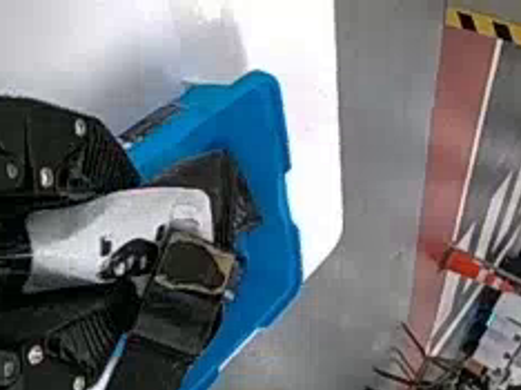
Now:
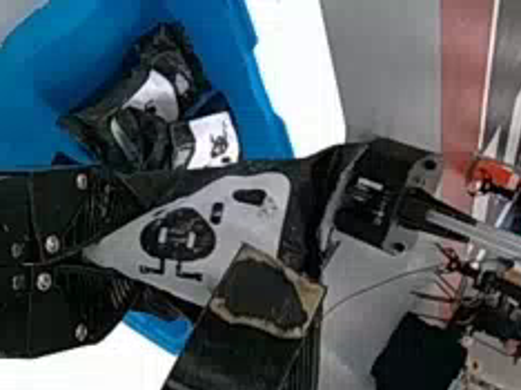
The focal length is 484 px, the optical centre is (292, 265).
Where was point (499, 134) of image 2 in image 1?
[473, 229]
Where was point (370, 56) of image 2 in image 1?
[365, 146]
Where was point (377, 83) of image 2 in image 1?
[368, 170]
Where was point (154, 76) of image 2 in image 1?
[204, 189]
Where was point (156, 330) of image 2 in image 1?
out of view
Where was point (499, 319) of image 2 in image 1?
out of view
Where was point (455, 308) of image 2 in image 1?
out of view
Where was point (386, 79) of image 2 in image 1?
[376, 167]
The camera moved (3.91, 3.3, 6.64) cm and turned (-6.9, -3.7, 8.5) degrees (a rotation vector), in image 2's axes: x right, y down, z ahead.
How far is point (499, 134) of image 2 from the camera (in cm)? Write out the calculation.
In image 1: (473, 229)
Lens distortion: small
Corrected for the turn = (473, 229) rotated by (6.9, 3.7, -8.5) degrees = (501, 138)
Parallax in y = 138 - 134 = 4 px, too small to triangulate
Estimated depth ≈ 489.5 cm
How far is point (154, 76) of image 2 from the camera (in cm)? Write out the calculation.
In image 1: (204, 189)
Lens distortion: small
Corrected for the turn = (204, 189) rotated by (6.9, 3.7, -8.5) degrees = (219, 141)
Parallax in x = 219 - 154 = 65 px
Pixels from centre = 219 - 292 = -73 px
Depth = (focal length * move right - pixels from centre * move ahead) / parallax = (484 * 3.91 - (-73) * 6.64) / 65 = (1892.44 - (-484.72)) / 65 = 2377.16 / 65 = 36.6 cm
